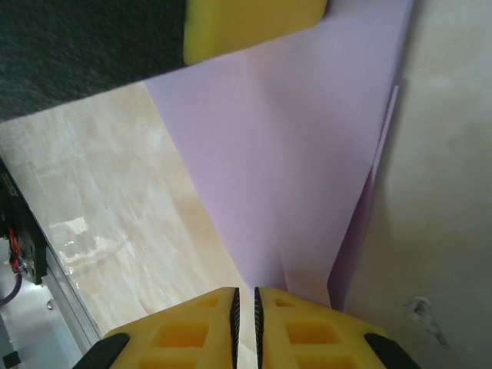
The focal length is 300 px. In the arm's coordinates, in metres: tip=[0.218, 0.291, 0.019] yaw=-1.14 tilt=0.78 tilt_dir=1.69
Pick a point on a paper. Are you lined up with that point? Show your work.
Paper: pixel (275, 123)
Spot straight below the gripper: (267, 290)
Error right in the picture ~ 0.003 m
Error up in the picture ~ 0.055 m
Picture right, in the arm's axes = (cos(yaw), sin(yaw)) = (cos(-1.14), sin(-1.14)) = (0.418, -0.909)
Picture up, in the arm's axes = (-sin(yaw), cos(yaw)) = (0.909, 0.418)
Move = error right * picture right + error up * picture up = 0.003 * (0.418, -0.909) + 0.055 * (0.909, 0.418) = (0.051, 0.020) m
New position = tip + move = (0.218, 0.291) + (0.051, 0.020) = (0.269, 0.311) m
Length of the move = sqrt(0.051**2 + 0.020**2) = 0.055 m
Lined up (within 0.02 m)? 0.055 >= 0.02, so no
